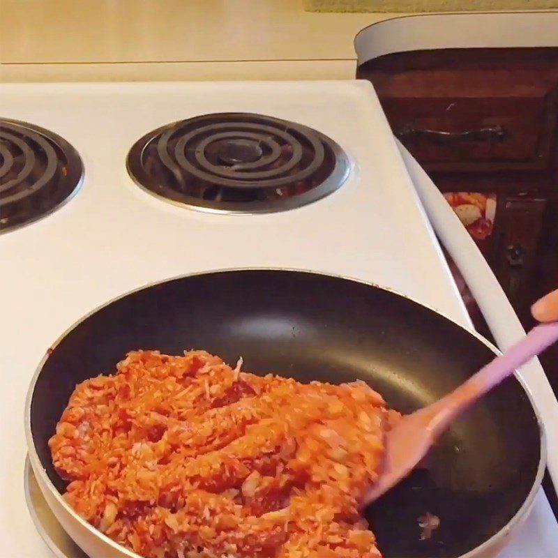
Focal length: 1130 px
what's the real distance the spot at pixel (240, 162) to the metal drawer handle at pixel (454, 136)
1: 32.2 cm
2: 56.5 cm
-> 1: 32.2 cm
which one closer to camera, the metal drawer handle at pixel (454, 136) or the round burner ring at pixel (238, 164)?
1: the metal drawer handle
2: the round burner ring
-> 2: the round burner ring
Determine whether the cabinet drawer at pixel (474, 132) or the spot at pixel (250, 347) is closer to the camera.
1: the cabinet drawer at pixel (474, 132)
2: the spot at pixel (250, 347)
-> 2: the spot at pixel (250, 347)
